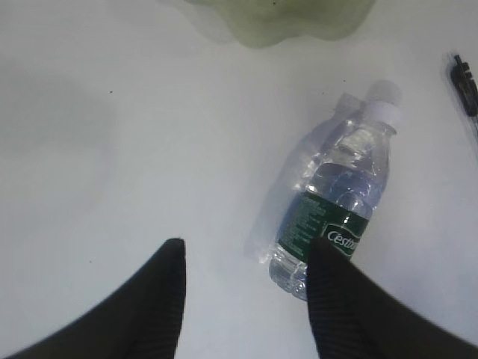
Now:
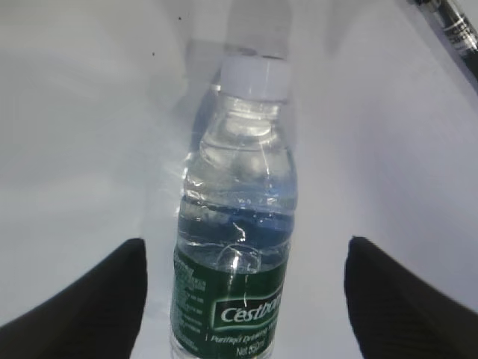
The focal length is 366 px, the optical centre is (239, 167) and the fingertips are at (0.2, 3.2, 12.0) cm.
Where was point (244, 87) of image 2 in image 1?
[381, 115]
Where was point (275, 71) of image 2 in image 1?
[398, 113]
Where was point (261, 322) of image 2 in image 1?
[346, 251]
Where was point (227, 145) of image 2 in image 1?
[359, 142]
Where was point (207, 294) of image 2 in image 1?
[323, 218]
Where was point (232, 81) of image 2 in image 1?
[374, 111]
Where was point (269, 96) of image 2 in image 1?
[392, 125]
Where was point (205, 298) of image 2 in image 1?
[321, 221]
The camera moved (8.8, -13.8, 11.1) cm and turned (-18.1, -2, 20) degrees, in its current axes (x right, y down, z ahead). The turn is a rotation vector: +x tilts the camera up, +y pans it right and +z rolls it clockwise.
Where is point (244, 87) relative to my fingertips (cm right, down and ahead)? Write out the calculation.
In image 1: (381, 115)
Lens distortion: small
Corrected for the turn = (381, 115) rotated by (18.1, 2, -20) degrees = (363, -70)
Parallax in y = -70 - 87 = -157 px
Pixels from centre = -70 - 167 = -237 px
Depth = (focal length * move down - pixels from centre * move ahead) / parallax = (366 * (-13.8) - (-237) * 11.1) / (-157) = (-5050.8 - (-2630.7)) / (-157) = -2420.1 / (-157) = 15.4 cm
Right of the camera = (x - centre x) * depth / focal length = (244 - 239) * 15.4 / 366 = 0.2 cm
Down from the camera = (y - centre y) * depth / focal length = (87 - 167) * 15.4 / 366 = -3.4 cm
Offset = (right, down, depth) - fingertips = (0.2, -3.4, 15.4) - (0.2, 3.2, 12.0) = (0.0, -6.6, 3.4) cm
Between the fingers? no
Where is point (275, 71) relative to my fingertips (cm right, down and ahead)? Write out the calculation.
In image 1: (398, 113)
Lens distortion: small
Corrected for the turn = (398, 113) rotated by (18.1, 2, -20) degrees = (381, -80)
Parallax in y = -80 - 71 = -151 px
Pixels from centre = -80 - 167 = -247 px
Depth = (focal length * move down - pixels from centre * move ahead) / parallax = (366 * (-13.8) - (-247) * 11.1) / (-151) = (-5050.8 - (-2741.7)) / (-151) = -2309.1 / (-151) = 15.3 cm
Right of the camera = (x - centre x) * depth / focal length = (275 - 239) * 15.3 / 366 = 1.5 cm
Down from the camera = (y - centre y) * depth / focal length = (71 - 167) * 15.3 / 366 = -4.0 cm
Offset = (right, down, depth) - fingertips = (1.5, -4.0, 15.3) - (0.2, 3.2, 12.0) = (1.3, -7.2, 3.3) cm
Between the fingers? no
